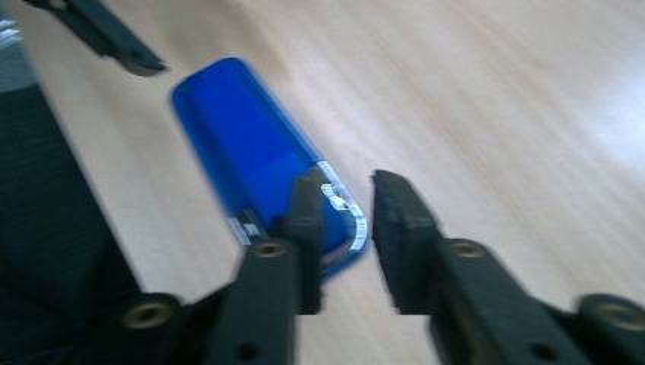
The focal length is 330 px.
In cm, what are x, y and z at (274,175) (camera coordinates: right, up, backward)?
(-2.3, 0.3, -16.1)

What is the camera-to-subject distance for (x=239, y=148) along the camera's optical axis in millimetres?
167

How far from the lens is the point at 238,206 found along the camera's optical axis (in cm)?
16.2

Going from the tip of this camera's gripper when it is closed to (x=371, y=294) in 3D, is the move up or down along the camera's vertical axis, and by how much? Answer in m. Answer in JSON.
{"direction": "down", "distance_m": 0.048}

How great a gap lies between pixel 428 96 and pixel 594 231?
0.112 meters

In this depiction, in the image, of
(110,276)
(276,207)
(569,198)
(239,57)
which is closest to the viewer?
(276,207)

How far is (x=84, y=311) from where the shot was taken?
234 millimetres

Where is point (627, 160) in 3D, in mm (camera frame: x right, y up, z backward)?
(169, 12, -182)

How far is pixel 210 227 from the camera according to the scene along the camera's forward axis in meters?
0.172

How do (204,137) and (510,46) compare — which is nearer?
(204,137)

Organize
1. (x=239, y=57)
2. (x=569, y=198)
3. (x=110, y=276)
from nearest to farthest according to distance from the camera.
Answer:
(x=569, y=198) < (x=239, y=57) < (x=110, y=276)

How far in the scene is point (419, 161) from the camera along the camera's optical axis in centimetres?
18.2

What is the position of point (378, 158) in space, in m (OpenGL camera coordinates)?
(0.031, 0.013, -0.183)

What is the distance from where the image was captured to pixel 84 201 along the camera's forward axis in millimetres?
233

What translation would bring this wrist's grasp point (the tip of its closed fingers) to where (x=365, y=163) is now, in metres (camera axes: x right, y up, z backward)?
(0.015, 0.017, -0.070)

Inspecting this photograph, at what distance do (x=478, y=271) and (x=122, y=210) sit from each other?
17.6cm

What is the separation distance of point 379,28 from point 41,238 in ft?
0.875

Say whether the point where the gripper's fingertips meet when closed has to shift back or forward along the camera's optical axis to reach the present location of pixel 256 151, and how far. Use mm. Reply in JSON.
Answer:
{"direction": "forward", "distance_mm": 54}

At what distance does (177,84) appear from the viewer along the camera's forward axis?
0.185 m

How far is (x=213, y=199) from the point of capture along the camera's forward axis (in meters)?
0.176

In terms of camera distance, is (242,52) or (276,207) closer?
(276,207)

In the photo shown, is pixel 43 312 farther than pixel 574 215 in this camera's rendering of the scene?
Yes

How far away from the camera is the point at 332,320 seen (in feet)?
0.515

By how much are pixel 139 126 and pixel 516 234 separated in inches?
8.47

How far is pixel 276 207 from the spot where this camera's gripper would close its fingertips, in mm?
52

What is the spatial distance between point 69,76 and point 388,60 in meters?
0.197

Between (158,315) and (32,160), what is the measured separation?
9.87 inches
